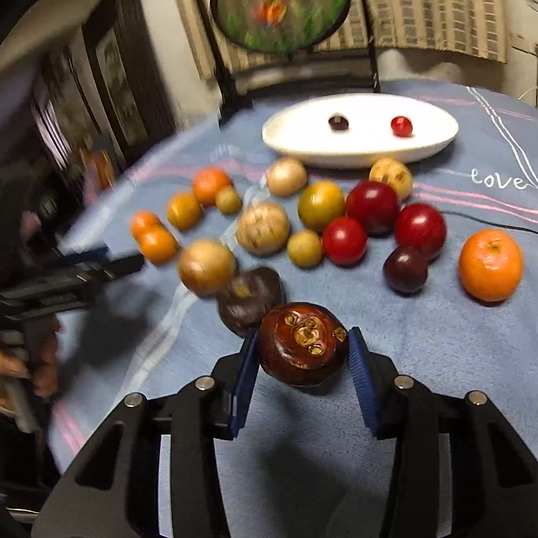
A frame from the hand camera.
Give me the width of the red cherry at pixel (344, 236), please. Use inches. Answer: 1.2 inches
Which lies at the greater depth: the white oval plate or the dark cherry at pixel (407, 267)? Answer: the white oval plate
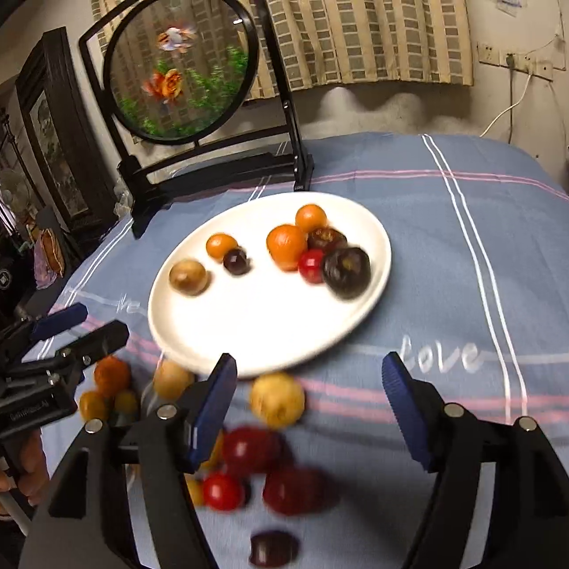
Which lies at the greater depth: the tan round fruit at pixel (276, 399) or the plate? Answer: the plate
